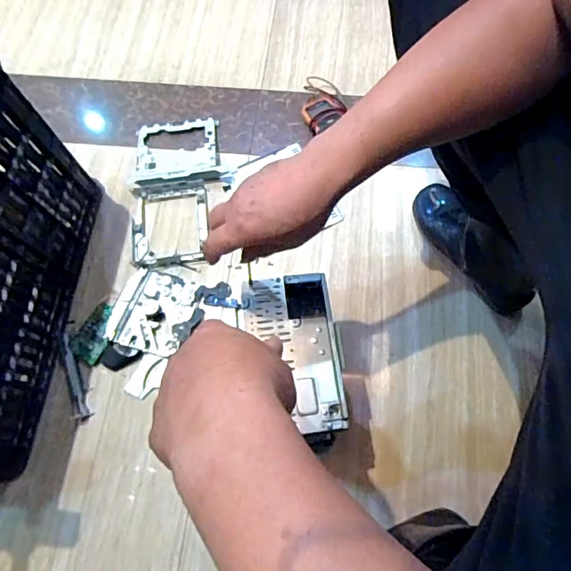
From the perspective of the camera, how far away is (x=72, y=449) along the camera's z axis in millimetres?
693

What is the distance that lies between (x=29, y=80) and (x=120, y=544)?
867mm

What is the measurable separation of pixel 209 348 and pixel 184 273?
1.687 feet

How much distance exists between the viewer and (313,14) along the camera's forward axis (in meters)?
0.940

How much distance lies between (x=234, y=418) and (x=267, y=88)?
811mm

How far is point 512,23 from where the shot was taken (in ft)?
0.998

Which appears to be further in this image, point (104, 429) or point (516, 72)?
point (104, 429)

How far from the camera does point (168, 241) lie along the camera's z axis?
0.784 metres

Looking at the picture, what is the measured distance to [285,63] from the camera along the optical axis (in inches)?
35.08

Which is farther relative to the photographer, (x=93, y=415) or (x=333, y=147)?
(x=93, y=415)

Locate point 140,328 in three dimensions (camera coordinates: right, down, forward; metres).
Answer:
(-0.220, 0.066, 0.721)

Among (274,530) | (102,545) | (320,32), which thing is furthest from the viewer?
(320,32)

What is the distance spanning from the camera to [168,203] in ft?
2.625

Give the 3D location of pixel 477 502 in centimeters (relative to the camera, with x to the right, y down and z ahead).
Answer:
(26.1, 29.4, 60.0)

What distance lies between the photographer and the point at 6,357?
63.4 centimetres

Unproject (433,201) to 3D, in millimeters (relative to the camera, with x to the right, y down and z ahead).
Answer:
(237, -135, 698)

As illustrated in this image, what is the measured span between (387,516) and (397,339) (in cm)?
24.2

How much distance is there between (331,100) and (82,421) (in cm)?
66.9

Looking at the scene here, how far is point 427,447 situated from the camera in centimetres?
63.8

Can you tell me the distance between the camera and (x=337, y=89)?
0.854 m

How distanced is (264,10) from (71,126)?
0.460 metres

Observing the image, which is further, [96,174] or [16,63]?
[16,63]

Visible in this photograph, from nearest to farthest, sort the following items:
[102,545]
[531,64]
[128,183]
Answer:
[531,64], [102,545], [128,183]
